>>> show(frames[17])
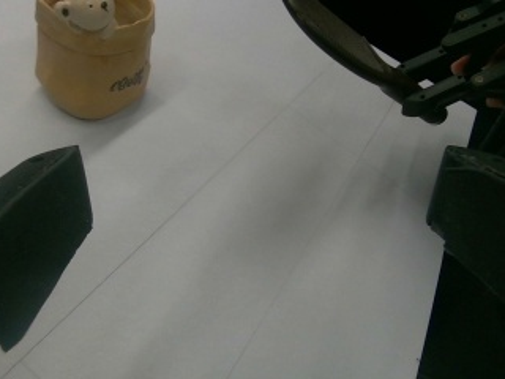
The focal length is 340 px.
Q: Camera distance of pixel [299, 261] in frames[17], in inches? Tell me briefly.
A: Estimated at 10.2 inches.
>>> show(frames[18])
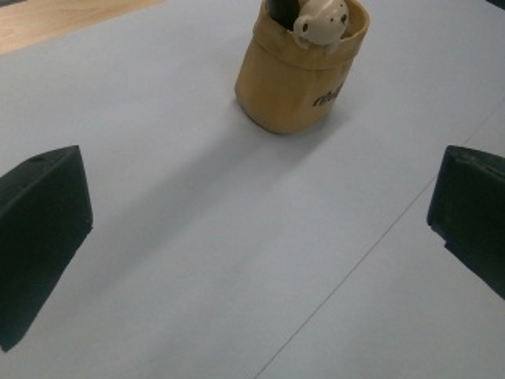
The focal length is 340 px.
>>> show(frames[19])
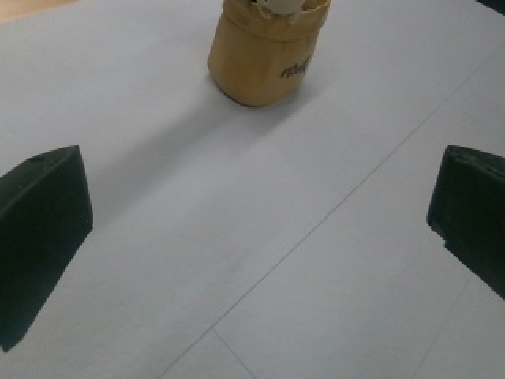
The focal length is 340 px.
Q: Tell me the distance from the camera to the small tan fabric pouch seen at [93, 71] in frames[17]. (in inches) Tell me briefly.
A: The depth is 9.0 inches.
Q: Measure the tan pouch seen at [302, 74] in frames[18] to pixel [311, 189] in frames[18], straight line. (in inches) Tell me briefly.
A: Approximately 3.0 inches.
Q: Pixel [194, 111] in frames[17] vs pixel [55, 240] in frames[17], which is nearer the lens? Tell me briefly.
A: Pixel [55, 240] in frames[17] sits closer.
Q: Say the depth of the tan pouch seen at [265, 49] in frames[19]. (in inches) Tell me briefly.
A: Roughly 9.3 inches from the viewpoint.
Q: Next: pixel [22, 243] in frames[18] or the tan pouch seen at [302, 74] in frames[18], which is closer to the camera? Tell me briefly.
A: Pixel [22, 243] in frames[18].
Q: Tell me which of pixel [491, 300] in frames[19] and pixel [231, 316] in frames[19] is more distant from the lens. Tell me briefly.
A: It's pixel [491, 300] in frames[19].
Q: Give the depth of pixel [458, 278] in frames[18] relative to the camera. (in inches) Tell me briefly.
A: It's roughly 8.8 inches from the lens.
